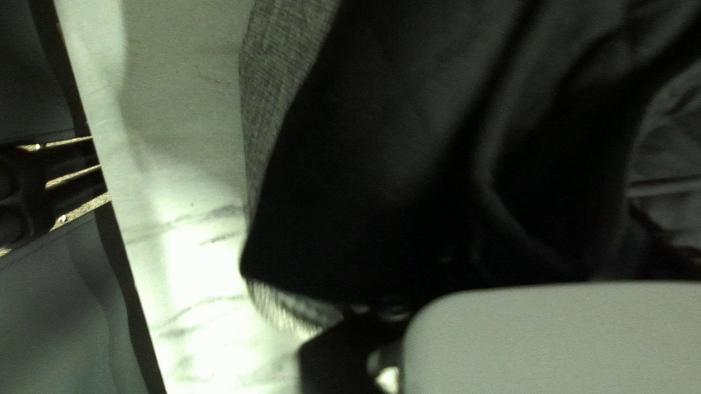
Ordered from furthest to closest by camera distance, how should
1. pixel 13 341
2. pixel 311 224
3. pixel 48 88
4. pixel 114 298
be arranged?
pixel 114 298, pixel 48 88, pixel 13 341, pixel 311 224

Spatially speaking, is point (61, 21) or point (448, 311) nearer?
point (448, 311)

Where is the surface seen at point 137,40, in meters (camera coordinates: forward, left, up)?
(0.204, 0.111, 0.086)

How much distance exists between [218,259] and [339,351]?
16.9cm

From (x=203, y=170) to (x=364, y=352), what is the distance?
0.557ft

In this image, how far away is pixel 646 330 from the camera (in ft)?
0.222

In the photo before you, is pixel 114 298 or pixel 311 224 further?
pixel 114 298

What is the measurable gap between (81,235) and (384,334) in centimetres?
22.2

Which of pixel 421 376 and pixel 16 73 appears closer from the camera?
pixel 421 376

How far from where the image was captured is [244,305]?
9.88 inches

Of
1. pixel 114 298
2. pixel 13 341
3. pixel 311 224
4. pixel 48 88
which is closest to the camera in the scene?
pixel 311 224

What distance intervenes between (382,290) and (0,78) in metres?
0.218

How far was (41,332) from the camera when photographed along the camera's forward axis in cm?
20.5

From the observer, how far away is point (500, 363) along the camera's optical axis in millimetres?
64

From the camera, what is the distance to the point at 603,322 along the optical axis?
0.069m

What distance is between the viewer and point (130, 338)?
0.839 feet

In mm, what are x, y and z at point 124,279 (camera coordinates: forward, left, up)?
(244, 141, -45)

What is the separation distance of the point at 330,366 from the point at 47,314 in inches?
8.02

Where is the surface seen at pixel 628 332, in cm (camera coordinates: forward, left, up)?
(6.7, -4.7, -2.2)

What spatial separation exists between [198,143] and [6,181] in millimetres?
90

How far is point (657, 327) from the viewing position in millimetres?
68

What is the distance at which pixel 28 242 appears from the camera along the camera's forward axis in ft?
0.659

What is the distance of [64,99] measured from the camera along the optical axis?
214 mm
